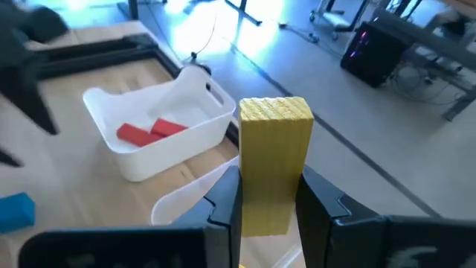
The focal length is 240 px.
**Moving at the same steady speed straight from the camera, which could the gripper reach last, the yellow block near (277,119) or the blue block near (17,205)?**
the blue block

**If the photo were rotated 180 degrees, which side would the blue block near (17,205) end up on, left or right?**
right

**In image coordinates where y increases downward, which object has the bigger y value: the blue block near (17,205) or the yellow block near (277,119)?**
the blue block

